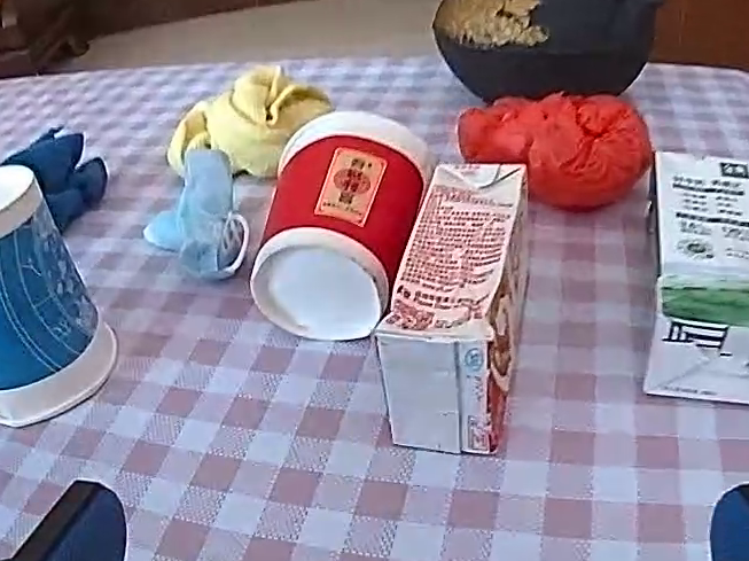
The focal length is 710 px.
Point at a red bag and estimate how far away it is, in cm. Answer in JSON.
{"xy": [551, 147], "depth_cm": 31.9}
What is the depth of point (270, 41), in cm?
220.4
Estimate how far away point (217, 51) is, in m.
2.161
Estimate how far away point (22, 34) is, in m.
1.811
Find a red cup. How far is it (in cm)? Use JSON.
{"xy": [340, 221], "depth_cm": 25.3}
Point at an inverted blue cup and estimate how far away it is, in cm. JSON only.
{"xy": [20, 283], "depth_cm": 22.6}
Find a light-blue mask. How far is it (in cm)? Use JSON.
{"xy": [203, 221], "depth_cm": 30.9}
